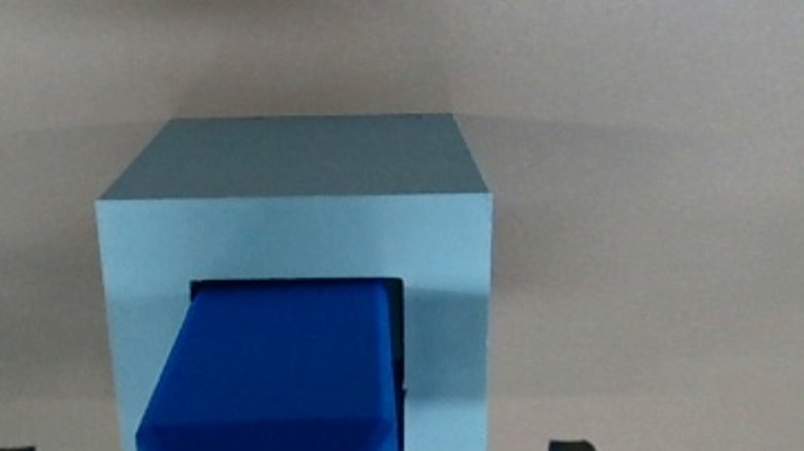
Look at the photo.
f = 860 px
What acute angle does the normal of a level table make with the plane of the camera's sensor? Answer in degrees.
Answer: 70
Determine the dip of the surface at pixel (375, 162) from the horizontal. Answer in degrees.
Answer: 89
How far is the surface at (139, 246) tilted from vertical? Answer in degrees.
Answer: 88
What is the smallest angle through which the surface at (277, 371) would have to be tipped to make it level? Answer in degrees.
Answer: 88
